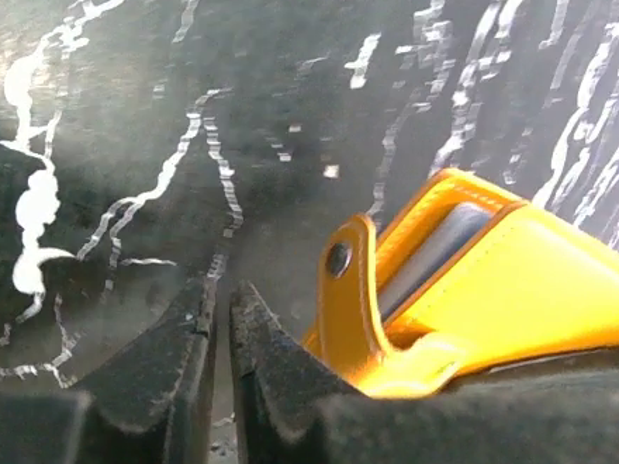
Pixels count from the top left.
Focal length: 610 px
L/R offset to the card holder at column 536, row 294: 8.2 centimeters right
